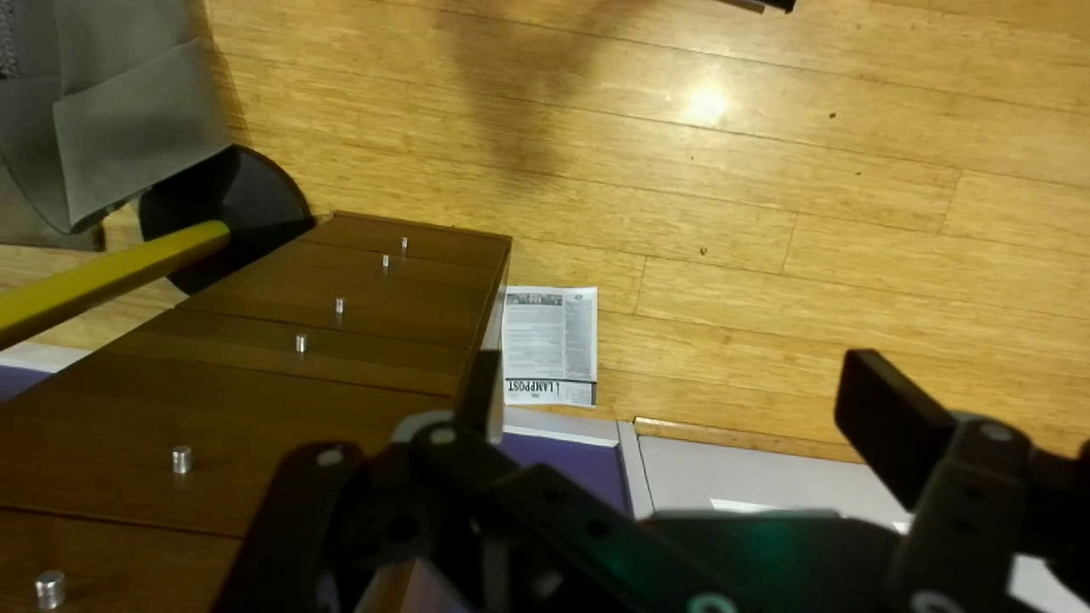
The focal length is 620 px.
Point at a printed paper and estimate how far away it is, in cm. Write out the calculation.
Location: (549, 345)
Endpoints: (549, 404), (550, 286)
Apparent size = sqrt((550 - 549)^2 + (404 - 286)^2) = 118 px
True size ≈ 28.0 cm
Distance = focal length * true size / apparent size = 620 * 28.0 / 118 = 147.1 cm
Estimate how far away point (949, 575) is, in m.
0.074
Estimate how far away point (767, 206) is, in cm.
130.8
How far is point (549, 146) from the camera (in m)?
1.269
